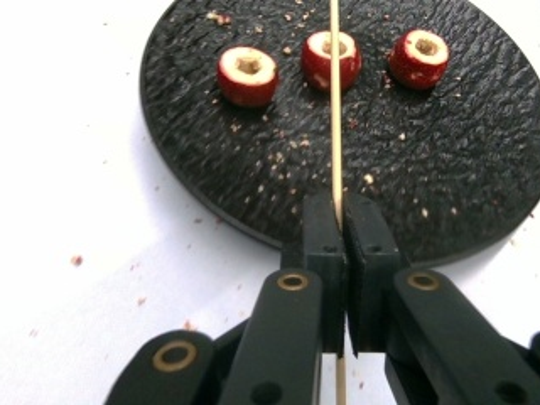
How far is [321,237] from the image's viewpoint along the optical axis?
7.8 cm

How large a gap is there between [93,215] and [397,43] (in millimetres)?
175

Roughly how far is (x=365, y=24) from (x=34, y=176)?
19.6 centimetres

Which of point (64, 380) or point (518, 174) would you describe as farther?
point (518, 174)

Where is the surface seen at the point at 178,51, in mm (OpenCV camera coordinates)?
(-46, -76, 187)

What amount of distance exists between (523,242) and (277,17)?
0.180 m

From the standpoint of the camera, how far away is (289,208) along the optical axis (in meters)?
0.152

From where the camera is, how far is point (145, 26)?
222 millimetres

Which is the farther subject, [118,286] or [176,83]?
[176,83]

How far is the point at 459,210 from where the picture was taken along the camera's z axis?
0.156 metres

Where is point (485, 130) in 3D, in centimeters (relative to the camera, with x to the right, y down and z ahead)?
(11.3, -3.8, 18.2)

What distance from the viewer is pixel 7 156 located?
6.92 inches

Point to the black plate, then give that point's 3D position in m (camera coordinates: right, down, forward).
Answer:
[481,169], at (0.103, -0.016, 0.169)

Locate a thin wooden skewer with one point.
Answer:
(334, 102)

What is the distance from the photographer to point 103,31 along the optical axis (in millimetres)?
217

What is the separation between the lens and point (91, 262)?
15.5 centimetres

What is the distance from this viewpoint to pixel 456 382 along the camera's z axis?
4.2cm

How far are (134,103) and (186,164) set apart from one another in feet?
0.214

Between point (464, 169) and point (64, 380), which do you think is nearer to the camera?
point (64, 380)
